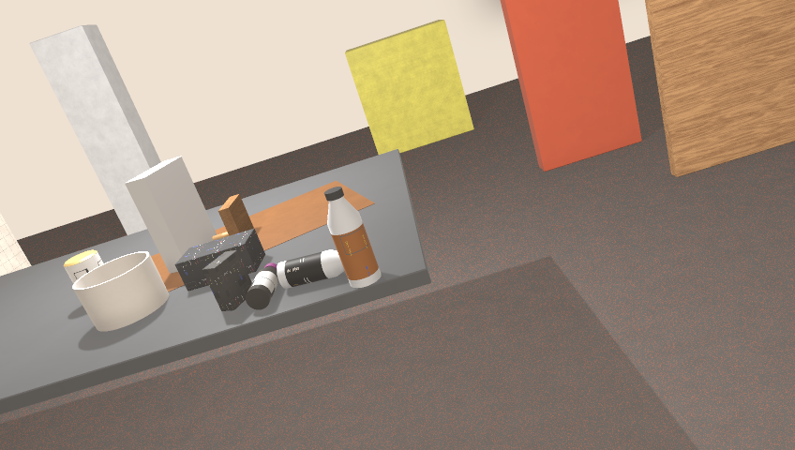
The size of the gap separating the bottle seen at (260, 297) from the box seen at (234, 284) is 16 mm.
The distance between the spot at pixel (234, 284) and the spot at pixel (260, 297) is 79 mm.
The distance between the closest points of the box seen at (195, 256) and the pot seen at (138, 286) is 43 mm.
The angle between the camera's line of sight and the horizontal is 20 deg.
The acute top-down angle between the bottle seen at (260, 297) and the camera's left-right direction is 89 deg.
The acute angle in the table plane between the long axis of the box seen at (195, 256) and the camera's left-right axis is 0 deg.
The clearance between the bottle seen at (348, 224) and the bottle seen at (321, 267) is 7 mm.
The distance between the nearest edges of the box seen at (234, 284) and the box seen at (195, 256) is 84 mm.
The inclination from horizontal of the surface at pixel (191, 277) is 90 deg.
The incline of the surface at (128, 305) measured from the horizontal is 89 deg.
